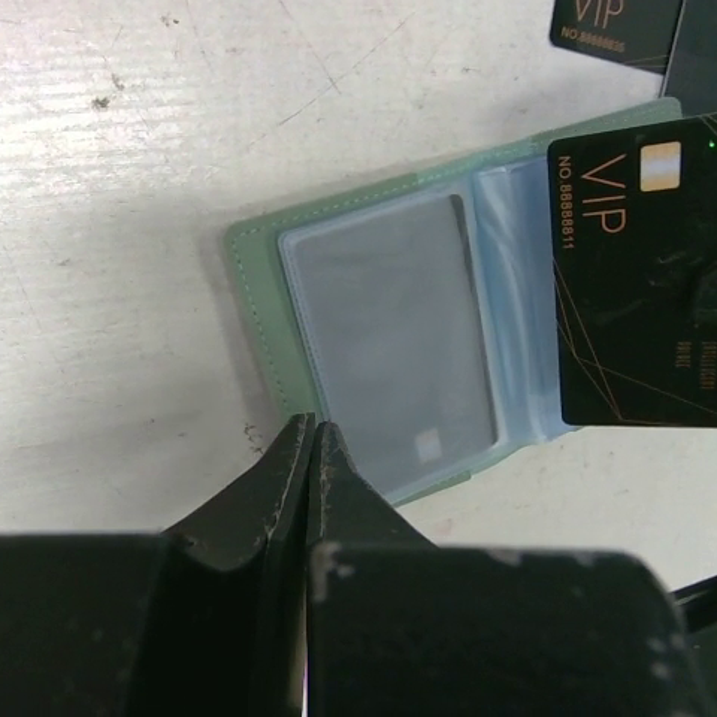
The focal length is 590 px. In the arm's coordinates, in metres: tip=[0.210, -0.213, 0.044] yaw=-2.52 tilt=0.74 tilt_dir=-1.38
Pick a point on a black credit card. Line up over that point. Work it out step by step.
Black credit card: pixel (660, 283)
Going straight down, the gripper lands at: (283, 400)
Gap right in the picture ≈ 0.088 m
Gap up in the picture ≈ 0.038 m
Picture right, in the arm's axes = (cos(yaw), sin(yaw)) = (cos(-2.52), sin(-2.52)) = (-0.813, -0.582)
Picture up, in the arm's axes = (-sin(yaw), cos(yaw)) = (0.582, -0.813)
Move = gap right × picture right + gap up × picture up = 0.088 × (-0.813, -0.582) + 0.038 × (0.582, -0.813) = (-0.049, -0.082) m
Goal = tip + move = (0.210, -0.213) + (-0.049, -0.082) = (0.161, -0.295) m
Distance to move = √((-0.049)² + (-0.082)²) = 0.096 m
Lined up before moving (within 0.02 m)? 0.096 ≥ 0.02, so no
